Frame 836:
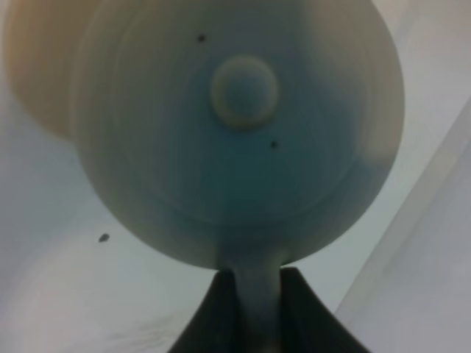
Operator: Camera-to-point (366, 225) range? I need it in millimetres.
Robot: Roughly 483 mm
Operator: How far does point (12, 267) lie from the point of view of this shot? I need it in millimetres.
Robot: Roughly 280 mm
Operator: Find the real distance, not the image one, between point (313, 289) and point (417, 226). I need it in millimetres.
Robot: Roughly 141 mm
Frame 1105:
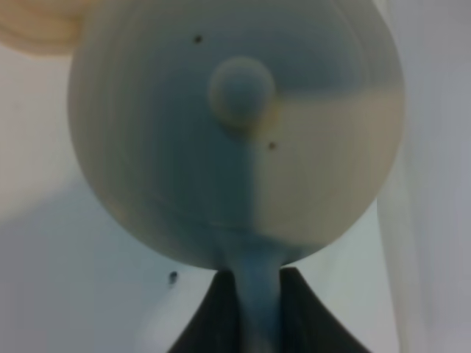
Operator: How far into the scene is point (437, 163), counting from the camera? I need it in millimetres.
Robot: Roughly 371 mm
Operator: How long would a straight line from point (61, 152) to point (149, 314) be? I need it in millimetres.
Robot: Roughly 105 mm
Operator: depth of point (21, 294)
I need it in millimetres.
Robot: Roughly 206 mm
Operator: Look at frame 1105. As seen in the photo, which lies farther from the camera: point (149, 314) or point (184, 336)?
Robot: Point (149, 314)
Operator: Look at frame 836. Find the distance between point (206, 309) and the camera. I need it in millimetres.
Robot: Roughly 95 mm
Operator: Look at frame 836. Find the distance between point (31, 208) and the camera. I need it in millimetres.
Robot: Roughly 260 mm
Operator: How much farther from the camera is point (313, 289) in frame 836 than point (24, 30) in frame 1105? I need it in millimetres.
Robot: 314 mm
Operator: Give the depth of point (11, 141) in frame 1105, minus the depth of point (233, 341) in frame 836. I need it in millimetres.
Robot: 104 mm
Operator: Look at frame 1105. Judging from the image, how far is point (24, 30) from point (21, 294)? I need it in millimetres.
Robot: Roughly 118 mm
